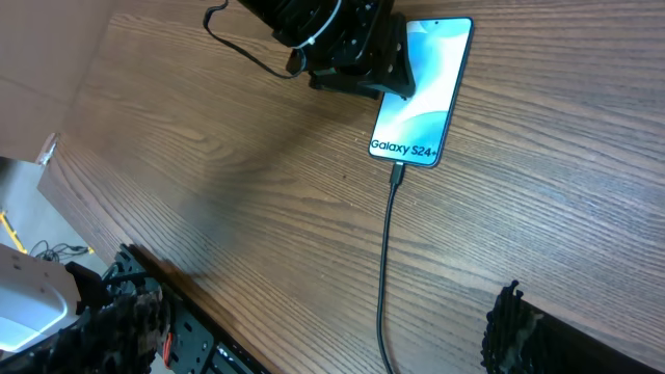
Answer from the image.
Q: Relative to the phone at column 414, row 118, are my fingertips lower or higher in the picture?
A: lower
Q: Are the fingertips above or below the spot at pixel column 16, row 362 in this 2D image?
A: above
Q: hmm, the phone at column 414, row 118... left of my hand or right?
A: right
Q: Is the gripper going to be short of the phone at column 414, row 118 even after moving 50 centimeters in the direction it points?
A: no
